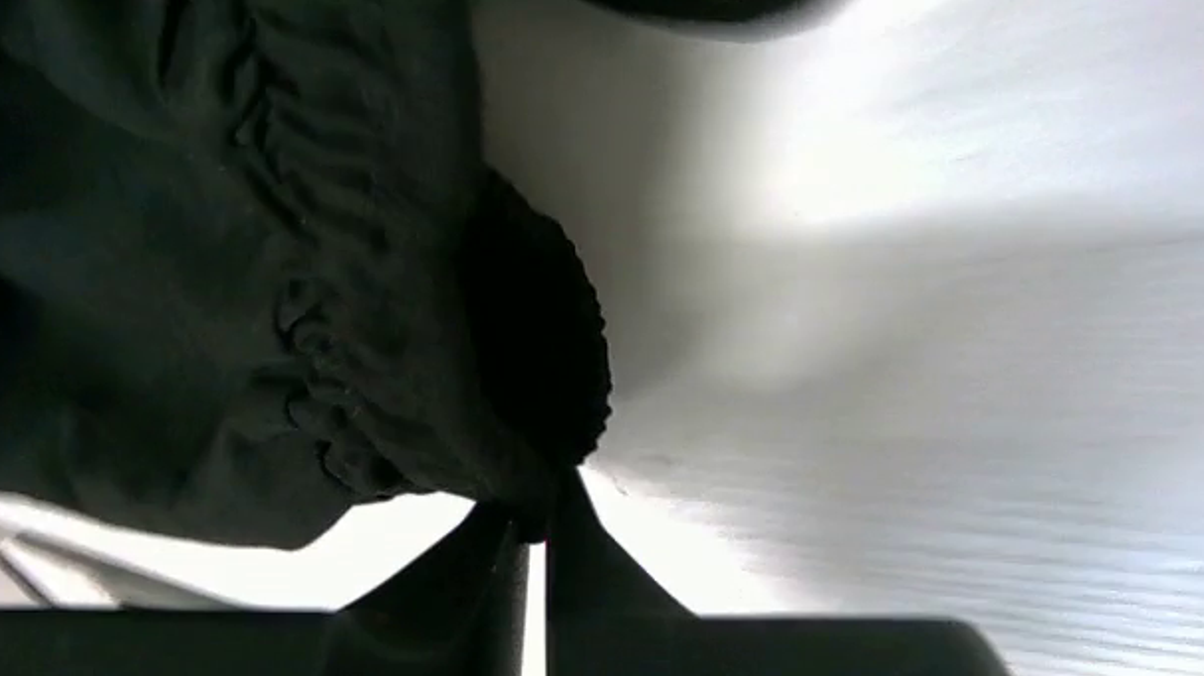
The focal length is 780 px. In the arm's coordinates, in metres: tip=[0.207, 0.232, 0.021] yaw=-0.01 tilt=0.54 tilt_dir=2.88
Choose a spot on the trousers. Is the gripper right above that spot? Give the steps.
Trousers: at (239, 197)
Going straight down, the gripper lands at: (565, 445)
Gap right in the picture ≈ -0.067 m
Gap up in the picture ≈ 0.040 m
Picture right, in the arm's axes = (cos(yaw), sin(yaw)) = (cos(-0.01), sin(-0.01)) = (1.000, -0.010)
Picture up, in the arm's axes = (-sin(yaw), cos(yaw)) = (0.010, 1.000)
Move = gap right × picture right + gap up × picture up = -0.067 × (1.000, -0.010) + 0.040 × (0.010, 1.000) = (-0.067, 0.041) m
New position = tip + move = (0.207, 0.232) + (-0.067, 0.041) = (0.140, 0.273) m
Distance to move = √((-0.067)² + 0.041²) = 0.079 m
Lined up (within 0.02 m)? 0.079 ≥ 0.02, so no
